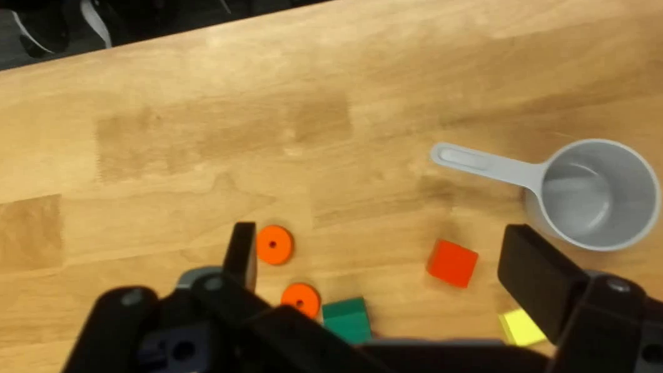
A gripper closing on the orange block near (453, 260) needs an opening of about 37 millimeters.
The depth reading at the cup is 404 millimeters.
